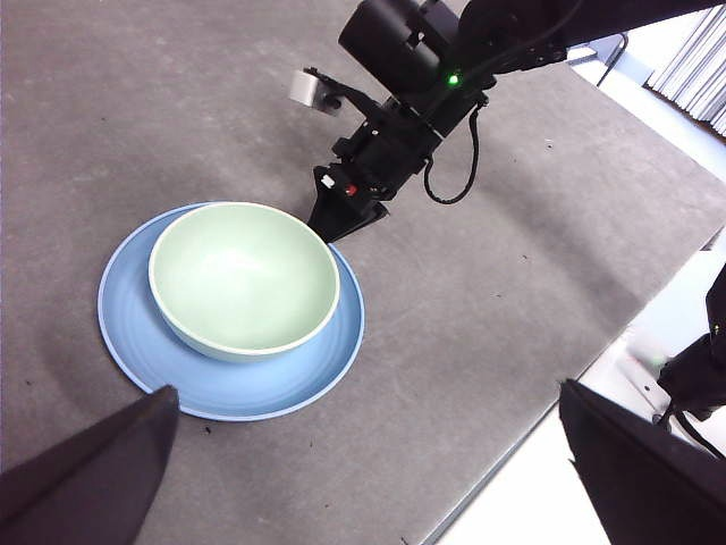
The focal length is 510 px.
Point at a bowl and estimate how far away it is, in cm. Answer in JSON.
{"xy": [245, 281], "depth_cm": 43.5}
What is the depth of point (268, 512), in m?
0.344
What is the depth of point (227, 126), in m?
0.580
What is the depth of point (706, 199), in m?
0.811
